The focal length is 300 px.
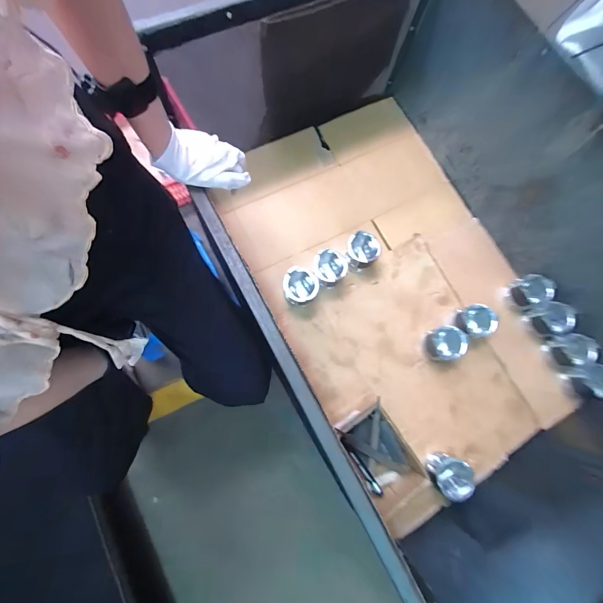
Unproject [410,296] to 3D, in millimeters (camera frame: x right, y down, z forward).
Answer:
(287, -14, 802)

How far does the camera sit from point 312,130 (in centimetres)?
89.7

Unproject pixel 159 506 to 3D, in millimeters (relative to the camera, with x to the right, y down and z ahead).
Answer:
(-423, 612, 907)

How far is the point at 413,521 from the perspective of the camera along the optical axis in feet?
2.271

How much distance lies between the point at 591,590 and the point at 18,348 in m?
0.738

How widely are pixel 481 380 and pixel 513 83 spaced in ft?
2.223

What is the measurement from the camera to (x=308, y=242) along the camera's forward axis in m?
0.903

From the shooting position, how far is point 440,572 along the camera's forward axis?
1.821ft

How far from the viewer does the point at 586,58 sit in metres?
0.573

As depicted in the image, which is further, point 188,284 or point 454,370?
point 454,370

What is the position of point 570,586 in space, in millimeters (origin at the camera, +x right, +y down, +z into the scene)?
(394, 418, 446)

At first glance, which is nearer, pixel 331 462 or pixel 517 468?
pixel 331 462

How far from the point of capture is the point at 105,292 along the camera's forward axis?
0.487 metres

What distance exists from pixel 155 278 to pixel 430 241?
0.702 m

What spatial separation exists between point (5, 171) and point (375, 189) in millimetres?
857

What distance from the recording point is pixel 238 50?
26.54 inches

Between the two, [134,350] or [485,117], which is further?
[485,117]

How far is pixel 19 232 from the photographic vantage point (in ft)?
0.552

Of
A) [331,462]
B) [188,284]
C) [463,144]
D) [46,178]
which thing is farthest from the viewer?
[463,144]

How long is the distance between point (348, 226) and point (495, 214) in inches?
15.32

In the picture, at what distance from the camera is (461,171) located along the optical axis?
870mm

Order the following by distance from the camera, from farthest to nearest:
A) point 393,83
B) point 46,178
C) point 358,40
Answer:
point 393,83
point 358,40
point 46,178

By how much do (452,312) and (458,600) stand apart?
23.00 inches
